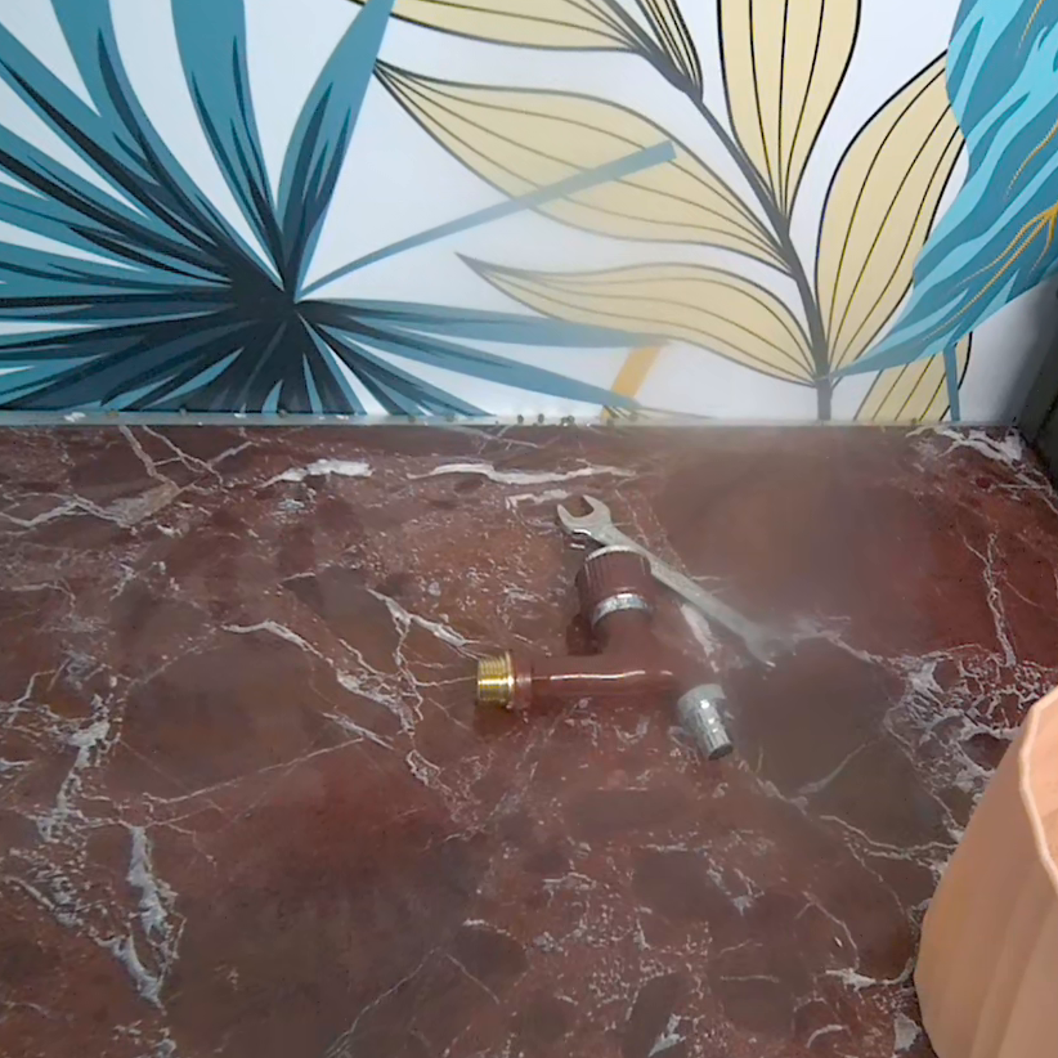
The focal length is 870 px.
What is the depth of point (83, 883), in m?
0.311
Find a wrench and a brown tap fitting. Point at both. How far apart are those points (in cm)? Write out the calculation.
Wrench: pixel (726, 618), depth: about 45.1 cm
Brown tap fitting: pixel (632, 666), depth: about 39.5 cm
Offset across the image: about 5.3 cm
Depth offset = 45.1 - 39.5 = 5.6 cm
Total distance = sqrt(offset across the image^2 + depth offset^2) = sqrt(5.3^2 + 5.6^2) = 7.7 cm
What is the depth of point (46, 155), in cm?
40.5
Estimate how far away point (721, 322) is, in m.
0.556
